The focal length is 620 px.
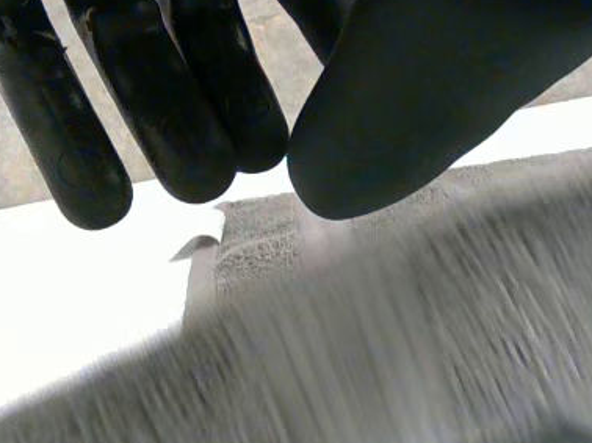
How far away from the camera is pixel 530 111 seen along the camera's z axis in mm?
681

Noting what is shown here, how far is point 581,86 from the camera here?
2.315 feet

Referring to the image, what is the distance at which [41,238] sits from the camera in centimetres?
53.3

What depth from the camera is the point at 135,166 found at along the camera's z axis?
0.641m

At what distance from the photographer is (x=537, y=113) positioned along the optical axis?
66.8cm
